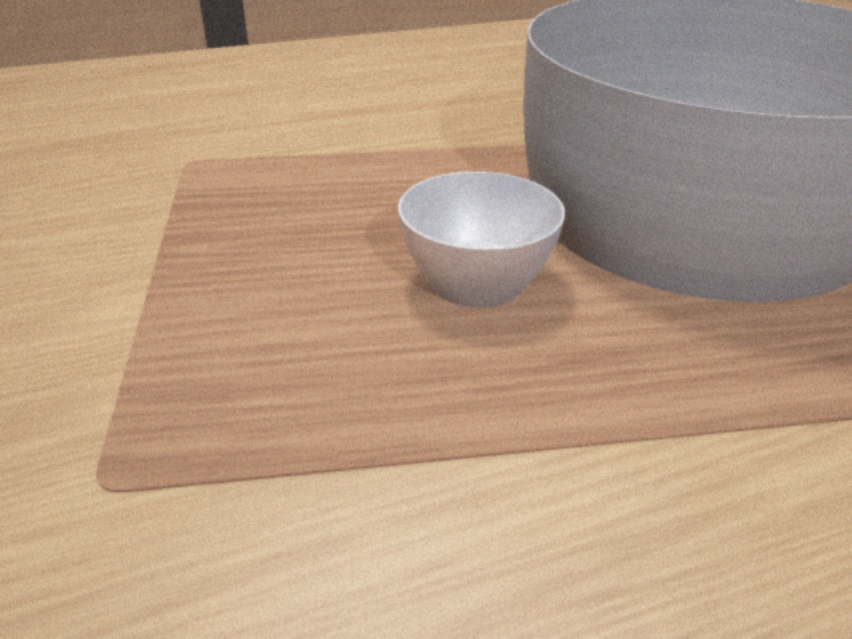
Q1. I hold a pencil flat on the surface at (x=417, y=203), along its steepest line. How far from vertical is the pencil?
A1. 11 deg

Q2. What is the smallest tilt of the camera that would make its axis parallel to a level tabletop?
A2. 36 deg

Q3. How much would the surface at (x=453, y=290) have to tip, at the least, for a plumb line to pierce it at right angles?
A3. 62 deg

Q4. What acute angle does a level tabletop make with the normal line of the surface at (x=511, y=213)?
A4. 20 deg

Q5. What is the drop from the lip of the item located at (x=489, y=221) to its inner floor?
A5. 0.039 meters

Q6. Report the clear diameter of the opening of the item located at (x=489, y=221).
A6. 0.086 meters

